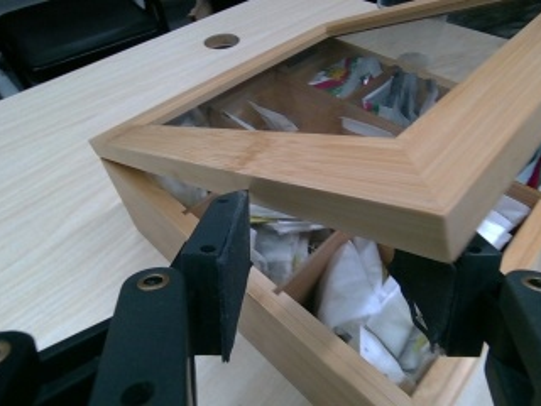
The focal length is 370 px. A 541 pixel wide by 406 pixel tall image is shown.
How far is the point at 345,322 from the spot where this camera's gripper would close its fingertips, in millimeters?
70

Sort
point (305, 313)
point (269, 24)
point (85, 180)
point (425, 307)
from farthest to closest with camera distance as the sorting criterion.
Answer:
point (269, 24)
point (85, 180)
point (305, 313)
point (425, 307)

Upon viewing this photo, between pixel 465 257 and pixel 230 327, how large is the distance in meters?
0.051

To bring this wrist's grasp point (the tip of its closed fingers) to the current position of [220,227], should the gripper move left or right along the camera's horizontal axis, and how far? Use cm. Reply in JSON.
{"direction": "left", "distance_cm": 2.8}

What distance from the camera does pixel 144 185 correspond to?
0.716 ft

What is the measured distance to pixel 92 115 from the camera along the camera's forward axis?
40.6 cm

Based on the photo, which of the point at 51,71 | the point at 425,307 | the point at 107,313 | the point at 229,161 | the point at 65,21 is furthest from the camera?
the point at 65,21

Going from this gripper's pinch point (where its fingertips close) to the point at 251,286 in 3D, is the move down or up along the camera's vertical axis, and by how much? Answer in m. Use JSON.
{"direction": "down", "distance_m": 0.031}

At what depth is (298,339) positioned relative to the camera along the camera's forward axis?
0.151 metres

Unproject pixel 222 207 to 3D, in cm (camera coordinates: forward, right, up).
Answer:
(9.3, -1.2, -0.1)

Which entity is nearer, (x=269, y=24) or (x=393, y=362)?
(x=393, y=362)

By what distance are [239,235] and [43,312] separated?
22.5cm

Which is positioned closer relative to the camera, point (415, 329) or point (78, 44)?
point (415, 329)

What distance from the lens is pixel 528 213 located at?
19.0 cm

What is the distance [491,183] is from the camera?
2.99 inches

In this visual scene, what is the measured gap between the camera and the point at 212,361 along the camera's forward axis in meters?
0.220

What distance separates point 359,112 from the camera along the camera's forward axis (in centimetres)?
25.3

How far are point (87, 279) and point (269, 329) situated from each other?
0.157m

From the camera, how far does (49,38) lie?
1.041 metres

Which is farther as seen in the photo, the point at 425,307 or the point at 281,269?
the point at 281,269

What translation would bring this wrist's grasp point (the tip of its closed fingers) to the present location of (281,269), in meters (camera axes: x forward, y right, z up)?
(0.082, -0.011, -0.028)

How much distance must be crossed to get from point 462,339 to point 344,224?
0.036 metres

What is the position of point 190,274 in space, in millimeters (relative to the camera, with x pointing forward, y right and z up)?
(76, -16, -15)

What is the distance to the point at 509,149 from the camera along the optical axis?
7.9 centimetres

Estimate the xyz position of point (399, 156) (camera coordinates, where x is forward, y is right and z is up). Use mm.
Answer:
(86, 31, 11)

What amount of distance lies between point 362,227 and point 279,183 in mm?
26

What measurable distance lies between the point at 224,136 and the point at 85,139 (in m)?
0.268
